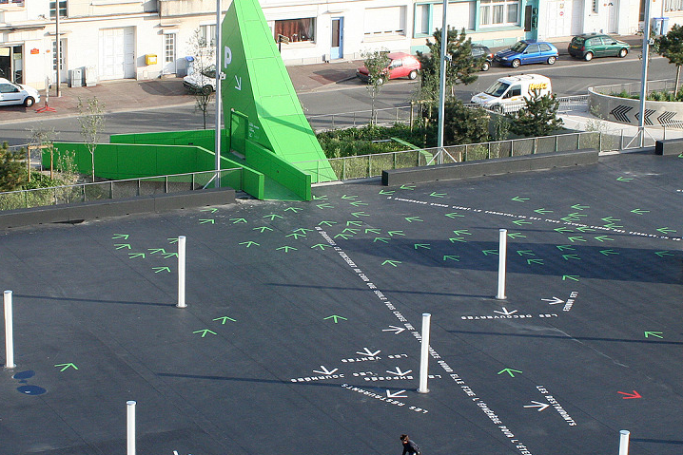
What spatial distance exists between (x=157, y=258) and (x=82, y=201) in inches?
150

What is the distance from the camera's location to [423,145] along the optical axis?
50.3 m

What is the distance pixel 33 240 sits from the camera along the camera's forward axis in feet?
121

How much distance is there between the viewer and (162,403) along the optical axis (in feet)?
95.1

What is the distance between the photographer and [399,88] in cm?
6746

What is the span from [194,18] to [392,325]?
37308 mm

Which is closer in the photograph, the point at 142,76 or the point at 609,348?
the point at 609,348

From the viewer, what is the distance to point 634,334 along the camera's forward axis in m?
33.0

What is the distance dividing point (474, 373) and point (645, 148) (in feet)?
58.5

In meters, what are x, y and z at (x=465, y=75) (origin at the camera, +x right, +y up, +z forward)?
(5.00, 6.13, 58.71)

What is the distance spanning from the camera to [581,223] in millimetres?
39714

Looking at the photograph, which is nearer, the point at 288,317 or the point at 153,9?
the point at 288,317

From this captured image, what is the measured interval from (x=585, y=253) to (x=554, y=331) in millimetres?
5212

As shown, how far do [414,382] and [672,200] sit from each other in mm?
14524

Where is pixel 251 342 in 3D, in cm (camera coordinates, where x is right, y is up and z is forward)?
(-196, -250, 3185)

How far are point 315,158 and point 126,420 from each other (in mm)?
17675

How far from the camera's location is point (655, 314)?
112 feet

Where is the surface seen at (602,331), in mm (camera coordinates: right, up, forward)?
(5872, -2328, 33089)

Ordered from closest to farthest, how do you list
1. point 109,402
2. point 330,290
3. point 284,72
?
point 109,402, point 330,290, point 284,72

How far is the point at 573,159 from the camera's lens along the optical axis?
146 ft

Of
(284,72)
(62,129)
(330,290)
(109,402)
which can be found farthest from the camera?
(62,129)

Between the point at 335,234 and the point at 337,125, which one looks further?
the point at 337,125

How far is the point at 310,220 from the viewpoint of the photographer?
39258 millimetres
